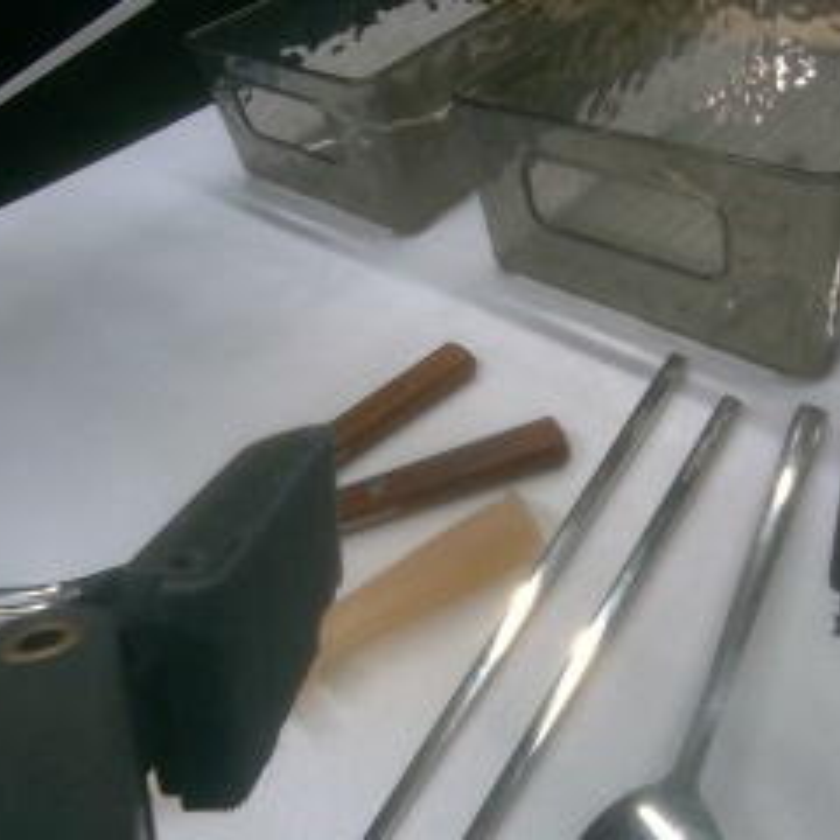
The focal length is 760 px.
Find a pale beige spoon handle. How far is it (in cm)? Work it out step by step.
Pixel: (488, 544)
Edges: (407, 557), (434, 606)
Apparent size = sqrt((434 - 407)**2 + (606 - 557)**2) = 56 px
Physical size ~ 1.6 cm
Distance from the camera = focal length * physical size / apparent size = 760 * 1.6 / 56 = 21.7 cm
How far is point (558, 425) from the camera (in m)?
0.26
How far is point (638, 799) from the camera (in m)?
0.16
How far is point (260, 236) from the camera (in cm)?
39.2
